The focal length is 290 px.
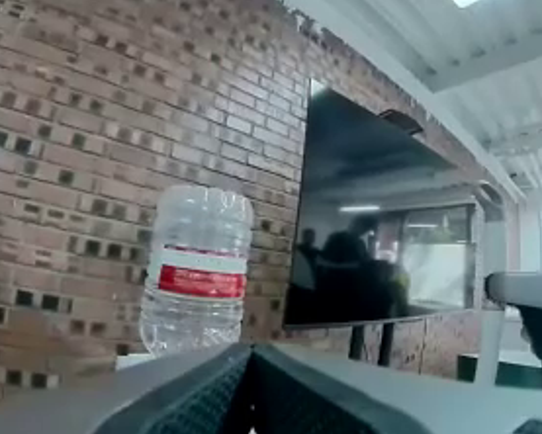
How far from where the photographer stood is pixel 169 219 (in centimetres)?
66.8

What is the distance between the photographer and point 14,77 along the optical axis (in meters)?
0.67

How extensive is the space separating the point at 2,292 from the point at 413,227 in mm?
1410

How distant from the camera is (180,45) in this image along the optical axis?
100.8 centimetres

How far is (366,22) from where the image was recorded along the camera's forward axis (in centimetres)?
201.2

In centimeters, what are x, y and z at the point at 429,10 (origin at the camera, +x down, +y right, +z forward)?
(-152.8, 122.6, 179.3)

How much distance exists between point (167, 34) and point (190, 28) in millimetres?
115

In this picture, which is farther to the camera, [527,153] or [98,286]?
[527,153]

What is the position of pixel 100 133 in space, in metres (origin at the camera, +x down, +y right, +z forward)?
(-0.260, -0.543, 0.835)

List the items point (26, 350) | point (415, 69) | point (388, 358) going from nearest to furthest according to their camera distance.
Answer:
point (26, 350)
point (388, 358)
point (415, 69)

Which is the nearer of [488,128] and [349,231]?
[349,231]

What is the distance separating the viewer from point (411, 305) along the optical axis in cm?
109.5

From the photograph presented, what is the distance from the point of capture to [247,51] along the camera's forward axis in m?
1.20

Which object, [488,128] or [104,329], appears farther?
[488,128]

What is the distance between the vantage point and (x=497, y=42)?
1.93 m

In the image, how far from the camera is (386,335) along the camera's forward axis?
122.8 cm

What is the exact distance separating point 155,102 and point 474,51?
2.71m

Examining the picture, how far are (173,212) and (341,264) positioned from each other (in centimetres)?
50.4

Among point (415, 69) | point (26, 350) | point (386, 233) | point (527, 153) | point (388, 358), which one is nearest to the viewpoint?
point (26, 350)

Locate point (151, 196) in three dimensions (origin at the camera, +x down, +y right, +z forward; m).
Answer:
(-0.064, -0.394, 0.931)

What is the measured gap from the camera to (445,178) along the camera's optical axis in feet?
4.39

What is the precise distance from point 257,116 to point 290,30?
0.59m

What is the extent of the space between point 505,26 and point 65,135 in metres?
2.99
